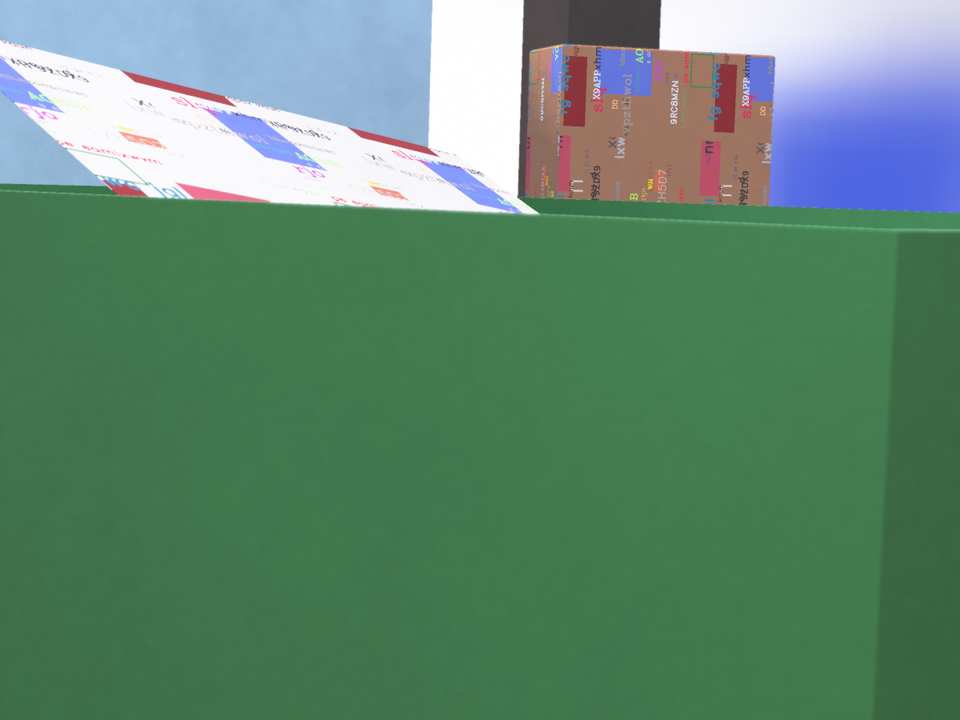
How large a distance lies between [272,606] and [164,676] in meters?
0.04

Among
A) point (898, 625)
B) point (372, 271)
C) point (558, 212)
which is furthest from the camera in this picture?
point (558, 212)

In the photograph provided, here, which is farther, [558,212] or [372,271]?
[558,212]

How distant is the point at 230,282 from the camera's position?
29.2 centimetres

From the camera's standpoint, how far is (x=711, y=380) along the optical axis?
0.22 metres

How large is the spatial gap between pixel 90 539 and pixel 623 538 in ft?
0.42

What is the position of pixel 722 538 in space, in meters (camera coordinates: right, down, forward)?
(0.030, 0.022, 0.222)

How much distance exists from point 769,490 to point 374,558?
0.07 meters

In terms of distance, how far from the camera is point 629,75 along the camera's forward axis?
0.75 m

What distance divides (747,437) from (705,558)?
17 millimetres

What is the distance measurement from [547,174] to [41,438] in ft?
1.46

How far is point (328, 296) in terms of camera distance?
0.28m

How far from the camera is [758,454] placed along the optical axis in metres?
0.22

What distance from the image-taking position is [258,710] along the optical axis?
29.2 cm

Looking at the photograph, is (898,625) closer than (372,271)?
Yes

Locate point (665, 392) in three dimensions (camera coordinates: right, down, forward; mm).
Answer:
(23, 4, 228)

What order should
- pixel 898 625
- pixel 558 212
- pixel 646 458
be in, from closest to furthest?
pixel 898 625 < pixel 646 458 < pixel 558 212

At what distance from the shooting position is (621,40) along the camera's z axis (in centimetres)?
249.7

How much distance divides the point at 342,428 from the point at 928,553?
0.10 m

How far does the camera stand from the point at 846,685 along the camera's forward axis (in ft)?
0.69

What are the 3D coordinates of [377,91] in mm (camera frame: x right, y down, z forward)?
(-59, -155, 1041)

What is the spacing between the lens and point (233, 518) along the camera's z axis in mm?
295

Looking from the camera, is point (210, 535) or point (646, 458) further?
point (210, 535)
